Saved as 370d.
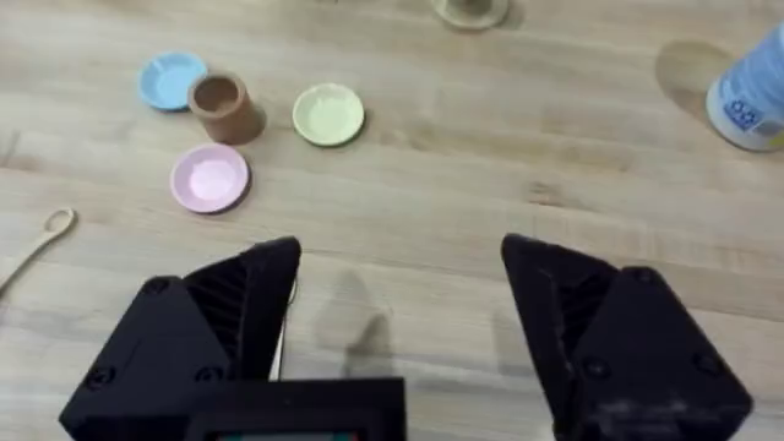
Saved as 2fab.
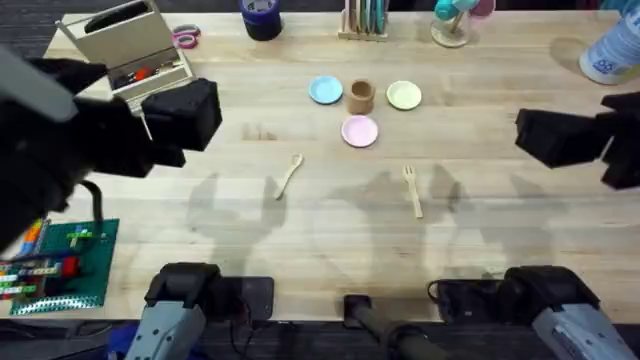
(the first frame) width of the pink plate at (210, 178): 84 mm
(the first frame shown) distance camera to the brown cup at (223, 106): 493 mm
